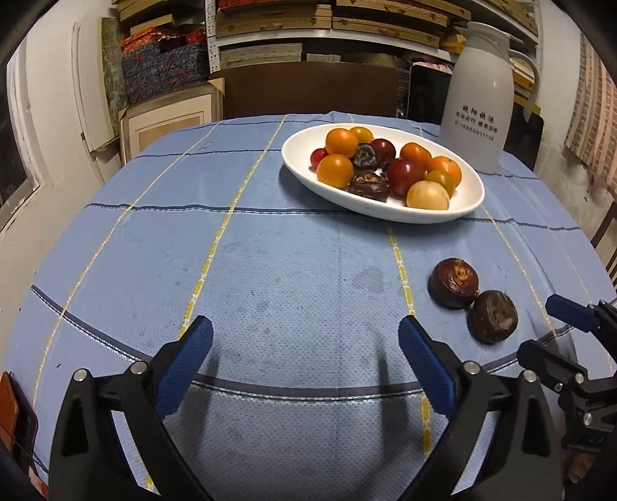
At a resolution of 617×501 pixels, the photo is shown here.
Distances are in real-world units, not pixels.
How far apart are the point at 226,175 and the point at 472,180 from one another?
0.322 meters

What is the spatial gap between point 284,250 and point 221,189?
0.132 meters

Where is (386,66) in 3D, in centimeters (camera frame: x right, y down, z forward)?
(38.0, -87.7, 80.3)

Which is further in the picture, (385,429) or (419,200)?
(419,200)

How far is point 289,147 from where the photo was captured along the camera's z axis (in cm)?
27.0

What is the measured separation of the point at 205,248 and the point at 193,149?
287 millimetres

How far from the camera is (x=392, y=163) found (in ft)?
0.728

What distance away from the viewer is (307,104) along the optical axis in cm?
93.3

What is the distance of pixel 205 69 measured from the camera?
0.852m

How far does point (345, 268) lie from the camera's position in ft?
0.588

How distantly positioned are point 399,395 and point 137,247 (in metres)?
0.258

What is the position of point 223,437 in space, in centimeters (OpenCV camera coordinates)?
(-4.5, 10.1, 9.5)

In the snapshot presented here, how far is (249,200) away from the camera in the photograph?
246 millimetres

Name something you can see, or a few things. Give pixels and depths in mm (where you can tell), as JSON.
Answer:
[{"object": "tall grey thermos jug", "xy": [482, 96]}, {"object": "white oval plate", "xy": [462, 210], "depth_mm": 175}, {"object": "blue striped tablecloth", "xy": [270, 270], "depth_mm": 179}]

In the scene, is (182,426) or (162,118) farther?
(162,118)

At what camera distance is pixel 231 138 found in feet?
1.313

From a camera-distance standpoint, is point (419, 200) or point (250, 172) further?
point (250, 172)

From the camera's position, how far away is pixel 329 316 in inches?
5.96
